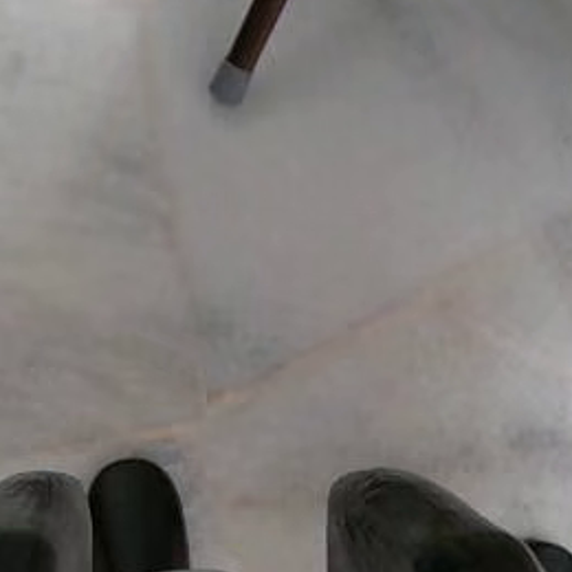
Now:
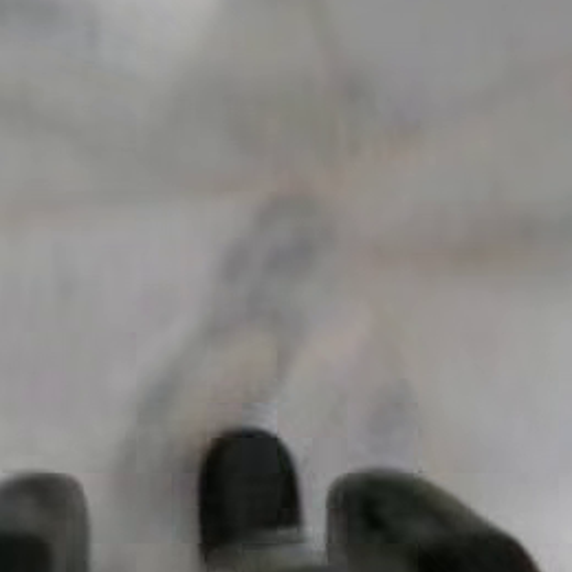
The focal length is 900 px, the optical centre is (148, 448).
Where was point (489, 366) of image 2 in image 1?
out of view
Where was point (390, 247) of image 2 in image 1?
[256, 491]
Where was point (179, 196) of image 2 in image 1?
[38, 451]
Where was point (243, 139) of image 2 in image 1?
[101, 386]
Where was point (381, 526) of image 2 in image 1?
on the gripper
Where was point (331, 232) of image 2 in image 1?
[196, 479]
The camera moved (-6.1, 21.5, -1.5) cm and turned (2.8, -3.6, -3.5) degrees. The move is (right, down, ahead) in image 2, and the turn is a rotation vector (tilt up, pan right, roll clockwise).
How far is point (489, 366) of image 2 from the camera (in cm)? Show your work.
Same point in image 1: out of view, so can't triangulate
Depth by eye ≈ 64.5 cm
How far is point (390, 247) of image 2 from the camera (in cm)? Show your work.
Same point in image 1: (256, 491)
Lens distortion: small
Without the rotation = (256, 491) rotated by (-2.8, 3.6, 3.5) degrees = (310, 544)
Disparity in y = 544 − 247 = 297 px
Pixels from centre = 544 − 448 = 96 px
Depth = (focal length × move down − pixels from centre × move ahead) / disparity = (900 × 21.5 − 96 × (-1.5)) / 297 = (19350 − (-144)) / 297 = 19494 / 297 = 65.6 cm
